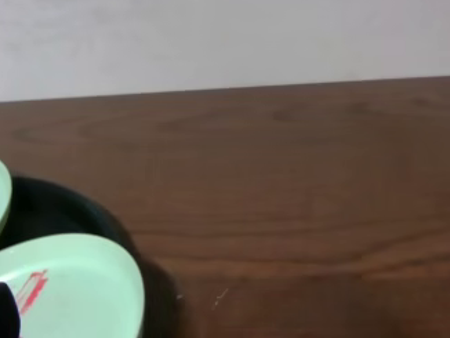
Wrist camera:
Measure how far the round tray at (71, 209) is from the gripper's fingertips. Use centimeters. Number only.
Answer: 32.9
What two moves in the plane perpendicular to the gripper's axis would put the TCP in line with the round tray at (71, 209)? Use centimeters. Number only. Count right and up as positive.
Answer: (-13.7, -14.1)
